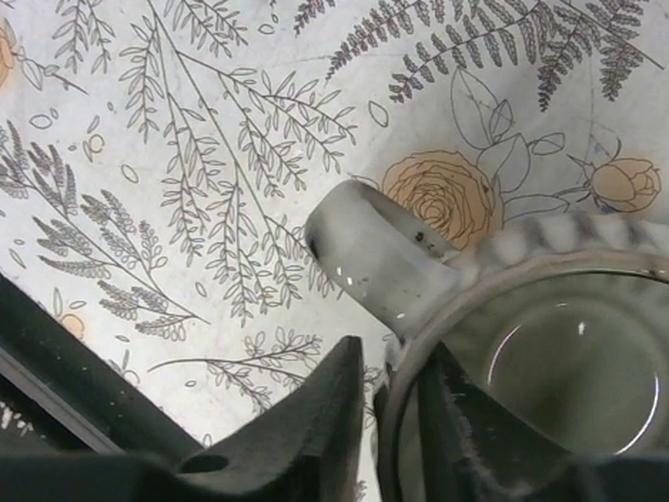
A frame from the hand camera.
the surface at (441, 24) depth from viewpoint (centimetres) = 18.8
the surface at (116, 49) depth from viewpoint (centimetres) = 22.1
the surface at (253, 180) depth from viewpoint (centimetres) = 20.9
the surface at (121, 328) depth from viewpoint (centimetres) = 22.7
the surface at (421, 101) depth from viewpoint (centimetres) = 19.1
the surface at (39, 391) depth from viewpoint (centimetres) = 24.7
